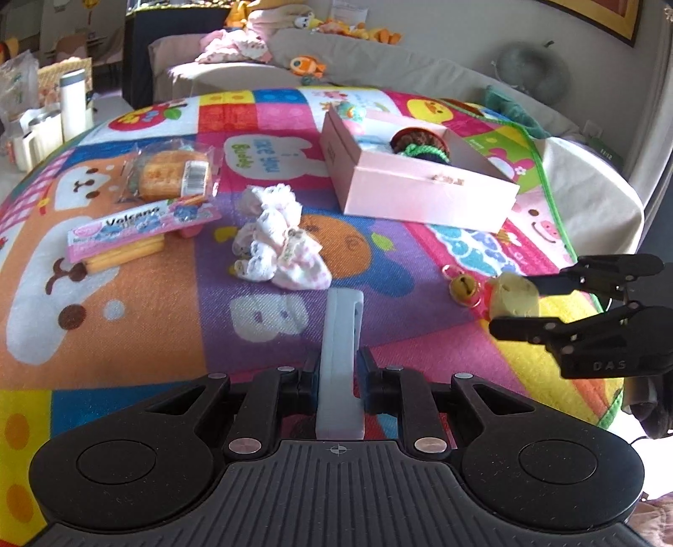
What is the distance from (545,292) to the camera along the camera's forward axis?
0.218m

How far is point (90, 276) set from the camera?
0.177 metres

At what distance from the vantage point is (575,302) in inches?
11.25

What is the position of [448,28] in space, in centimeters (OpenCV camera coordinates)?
(54.0, -118.8, 110.9)

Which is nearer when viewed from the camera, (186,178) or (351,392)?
(351,392)

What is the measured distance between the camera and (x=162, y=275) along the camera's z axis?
0.197 m

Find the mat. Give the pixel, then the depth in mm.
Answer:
(168, 329), 168 mm

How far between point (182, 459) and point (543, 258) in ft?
1.365

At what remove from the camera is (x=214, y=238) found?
0.237 m

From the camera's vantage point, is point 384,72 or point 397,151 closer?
point 397,151

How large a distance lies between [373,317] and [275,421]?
0.147 meters

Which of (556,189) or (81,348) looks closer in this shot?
(81,348)

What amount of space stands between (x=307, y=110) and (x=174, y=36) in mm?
1937

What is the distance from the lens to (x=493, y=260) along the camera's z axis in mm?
303

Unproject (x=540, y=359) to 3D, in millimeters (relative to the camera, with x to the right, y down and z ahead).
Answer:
(167, 70, 211)

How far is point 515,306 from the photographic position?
0.202 metres

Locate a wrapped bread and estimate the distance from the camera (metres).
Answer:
[172, 174], 0.241 metres

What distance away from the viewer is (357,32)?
133.6cm

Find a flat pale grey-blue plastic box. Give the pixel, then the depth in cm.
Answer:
(340, 353), 12.1 cm

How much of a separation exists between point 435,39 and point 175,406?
1.710 metres
